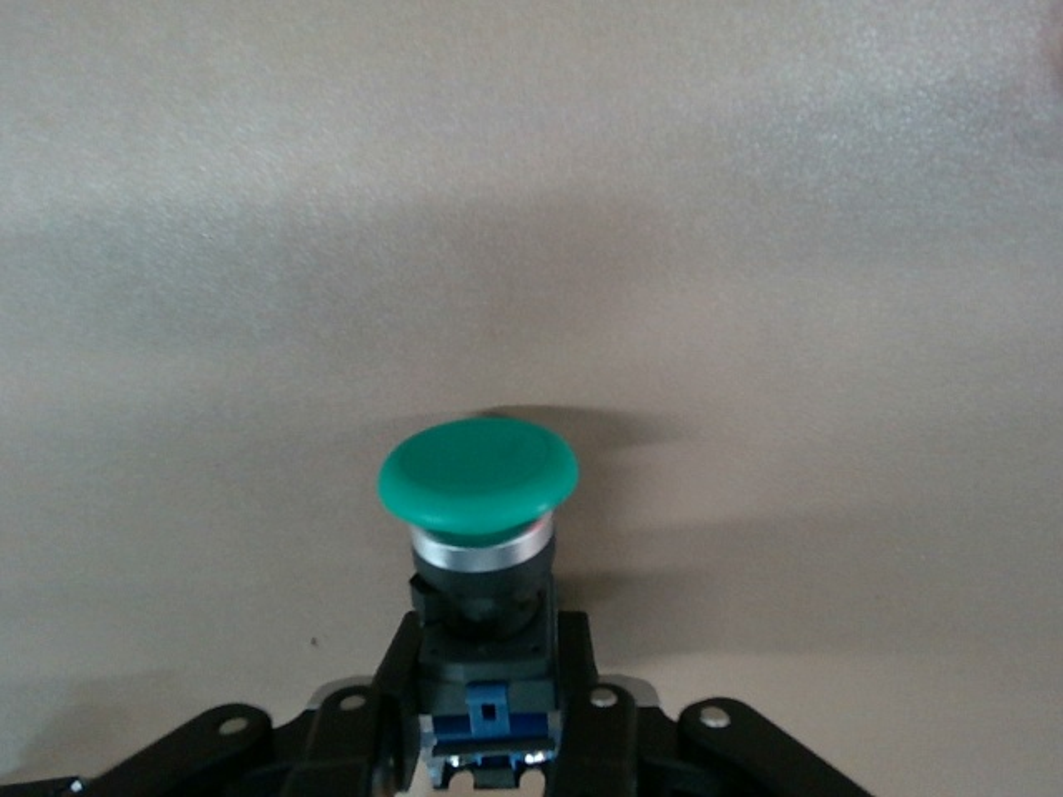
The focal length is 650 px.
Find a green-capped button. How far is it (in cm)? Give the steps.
Position in the image: (470, 480)
Edge pixels: (397, 514), (562, 439)
Apparent size = √((562 - 397)² + (514 - 439)²) = 181 px
True size ≈ 3.7 cm
Depth = focal length · true size / apparent size = 650 · 3.7 / 181 = 13.3 cm
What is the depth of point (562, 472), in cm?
12.8
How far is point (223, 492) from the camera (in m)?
0.161
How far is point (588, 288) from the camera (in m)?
0.136
